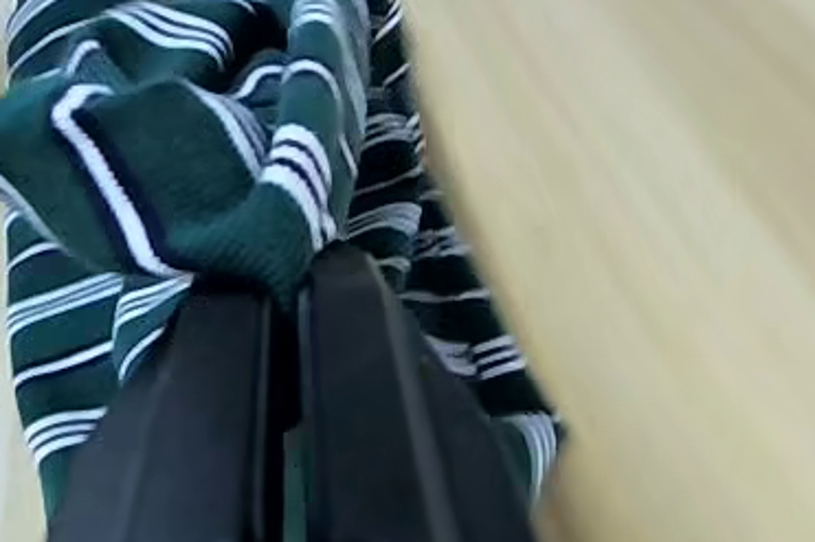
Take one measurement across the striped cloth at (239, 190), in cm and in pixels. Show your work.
Real size ≈ 12.6 cm
Edges: (10, 276), (417, 124)
Apparent size = sqrt((417 - 10)^2 + (276 - 124)^2) = 434 px
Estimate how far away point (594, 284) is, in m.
0.189
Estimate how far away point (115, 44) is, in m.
0.163
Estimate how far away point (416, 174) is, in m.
0.196
